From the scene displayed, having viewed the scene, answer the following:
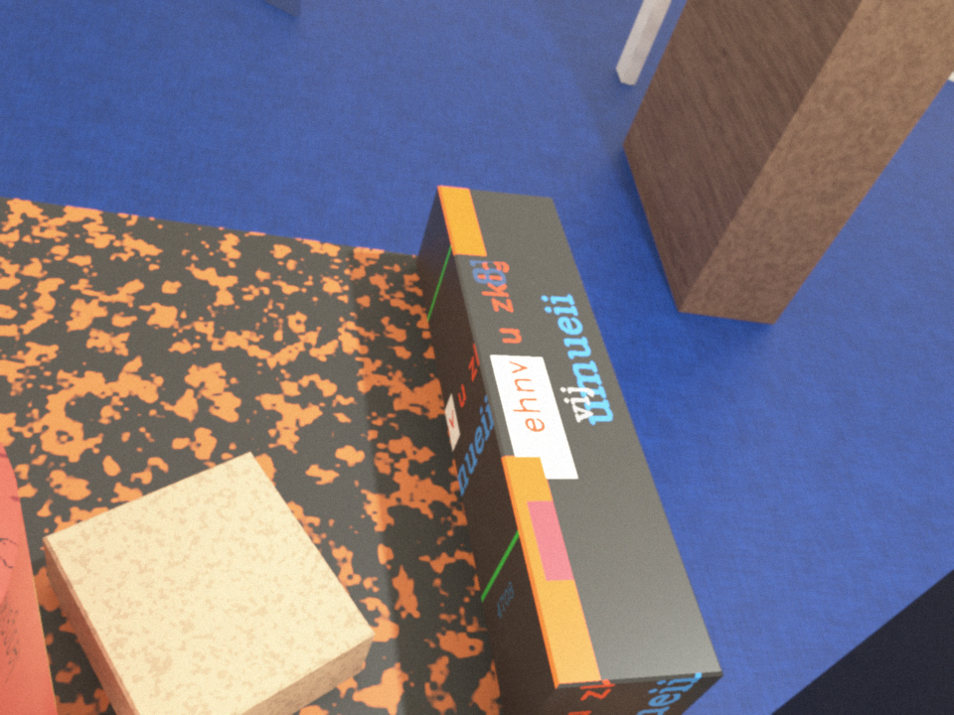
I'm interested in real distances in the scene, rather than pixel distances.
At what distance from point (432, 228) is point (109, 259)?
0.366 feet

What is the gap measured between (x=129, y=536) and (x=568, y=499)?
4.38 inches

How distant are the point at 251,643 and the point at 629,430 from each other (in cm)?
12.1

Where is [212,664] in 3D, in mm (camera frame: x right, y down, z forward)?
(-59, 69, 203)

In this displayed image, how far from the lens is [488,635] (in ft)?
0.826

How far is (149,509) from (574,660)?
0.361 ft

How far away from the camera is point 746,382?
146.9 cm

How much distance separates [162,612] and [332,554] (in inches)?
2.26

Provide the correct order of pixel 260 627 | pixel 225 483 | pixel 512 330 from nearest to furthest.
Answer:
pixel 260 627
pixel 225 483
pixel 512 330

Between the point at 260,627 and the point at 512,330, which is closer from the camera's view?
the point at 260,627

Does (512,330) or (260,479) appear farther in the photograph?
(512,330)

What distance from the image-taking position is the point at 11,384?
0.266 m

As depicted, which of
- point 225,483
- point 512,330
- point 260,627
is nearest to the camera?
point 260,627

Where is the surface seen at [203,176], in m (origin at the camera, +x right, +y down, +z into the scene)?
(-0.442, -0.293, 1.462)

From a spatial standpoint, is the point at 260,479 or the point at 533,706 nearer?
the point at 533,706

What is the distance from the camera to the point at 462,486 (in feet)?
0.917

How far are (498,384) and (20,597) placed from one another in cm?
15.6

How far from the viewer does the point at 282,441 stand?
0.910ft

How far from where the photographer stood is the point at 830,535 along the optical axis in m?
1.292

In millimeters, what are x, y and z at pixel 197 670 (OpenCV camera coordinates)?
(-62, 70, 201)

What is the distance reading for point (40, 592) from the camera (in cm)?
22.8

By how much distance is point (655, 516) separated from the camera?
0.246 metres

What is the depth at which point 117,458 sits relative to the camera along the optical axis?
25.9 cm
